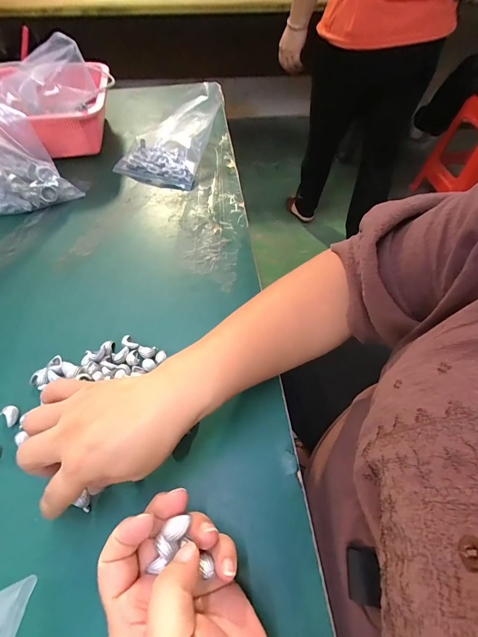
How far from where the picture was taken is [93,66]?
1.852 feet

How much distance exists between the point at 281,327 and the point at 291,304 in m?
0.021

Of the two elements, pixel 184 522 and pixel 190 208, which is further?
pixel 190 208

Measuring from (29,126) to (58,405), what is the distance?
17.38 inches

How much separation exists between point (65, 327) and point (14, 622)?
25.7 cm

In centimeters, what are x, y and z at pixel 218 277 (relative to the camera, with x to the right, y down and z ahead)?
(-2.5, -5.1, 40.0)

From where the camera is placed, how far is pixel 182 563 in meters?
0.175

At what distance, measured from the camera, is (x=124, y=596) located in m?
0.179

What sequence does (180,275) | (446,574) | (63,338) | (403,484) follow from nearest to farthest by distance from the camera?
1. (446,574)
2. (403,484)
3. (63,338)
4. (180,275)

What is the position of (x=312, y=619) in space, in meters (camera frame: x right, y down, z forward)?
(0.050, 0.205, 0.218)

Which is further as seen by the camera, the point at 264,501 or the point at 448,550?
the point at 264,501

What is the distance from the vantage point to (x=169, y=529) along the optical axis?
19.4cm

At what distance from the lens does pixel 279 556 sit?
0.791ft

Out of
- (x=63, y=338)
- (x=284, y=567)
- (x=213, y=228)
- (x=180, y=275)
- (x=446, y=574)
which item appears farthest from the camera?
(x=213, y=228)

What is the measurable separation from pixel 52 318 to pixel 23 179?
240 millimetres

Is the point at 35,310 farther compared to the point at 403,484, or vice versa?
the point at 35,310

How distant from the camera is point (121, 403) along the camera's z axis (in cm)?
22.4

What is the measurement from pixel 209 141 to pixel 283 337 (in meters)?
0.447

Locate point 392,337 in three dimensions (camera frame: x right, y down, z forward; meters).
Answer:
(0.133, 0.017, 0.277)

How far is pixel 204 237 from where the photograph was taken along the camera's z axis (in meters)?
0.440

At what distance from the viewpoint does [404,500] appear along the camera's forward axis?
0.183 metres

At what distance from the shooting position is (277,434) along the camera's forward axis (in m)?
0.293

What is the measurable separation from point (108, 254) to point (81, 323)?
0.106 meters
